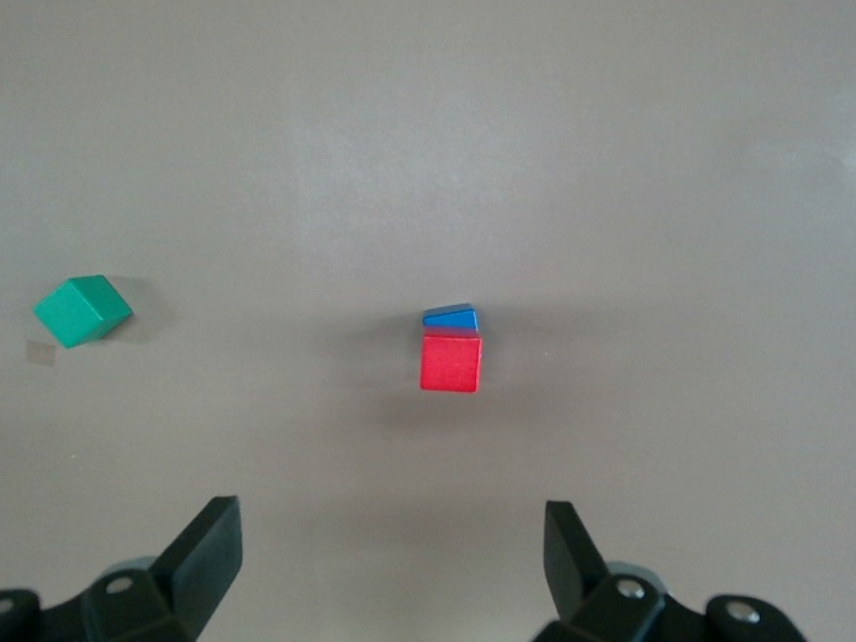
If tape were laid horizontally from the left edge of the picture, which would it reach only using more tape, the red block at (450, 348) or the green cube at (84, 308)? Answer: the red block
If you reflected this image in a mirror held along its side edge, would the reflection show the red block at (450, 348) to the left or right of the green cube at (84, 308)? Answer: left
